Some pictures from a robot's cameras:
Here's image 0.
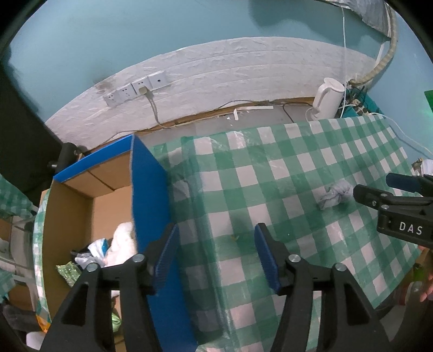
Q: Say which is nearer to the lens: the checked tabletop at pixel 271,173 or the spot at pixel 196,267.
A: The spot at pixel 196,267
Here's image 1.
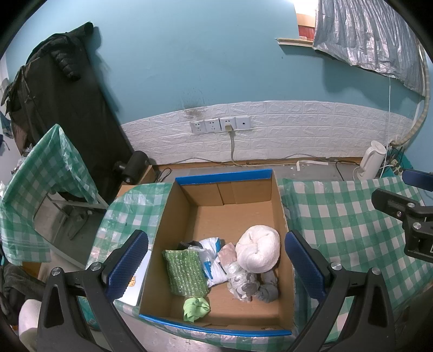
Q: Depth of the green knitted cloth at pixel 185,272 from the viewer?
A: About 10.8 inches
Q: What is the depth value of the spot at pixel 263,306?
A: About 9.5 inches
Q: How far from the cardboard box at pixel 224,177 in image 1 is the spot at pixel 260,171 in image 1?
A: About 3.1 inches
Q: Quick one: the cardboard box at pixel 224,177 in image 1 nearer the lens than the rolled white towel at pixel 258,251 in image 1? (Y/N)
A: N
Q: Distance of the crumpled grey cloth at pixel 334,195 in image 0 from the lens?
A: About 8.6 inches
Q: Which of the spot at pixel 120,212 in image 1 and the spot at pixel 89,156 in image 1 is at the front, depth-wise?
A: The spot at pixel 120,212 in image 1
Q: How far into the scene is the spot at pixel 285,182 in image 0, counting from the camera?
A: About 10.2 inches
